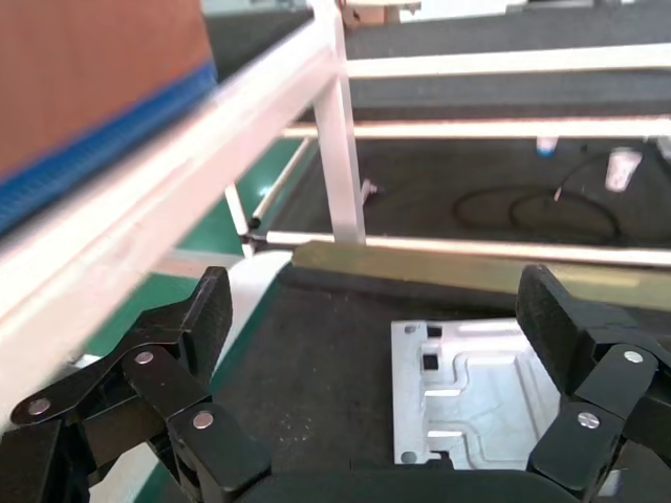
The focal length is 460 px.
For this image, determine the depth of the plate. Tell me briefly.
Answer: Depth: 0.309 meters.
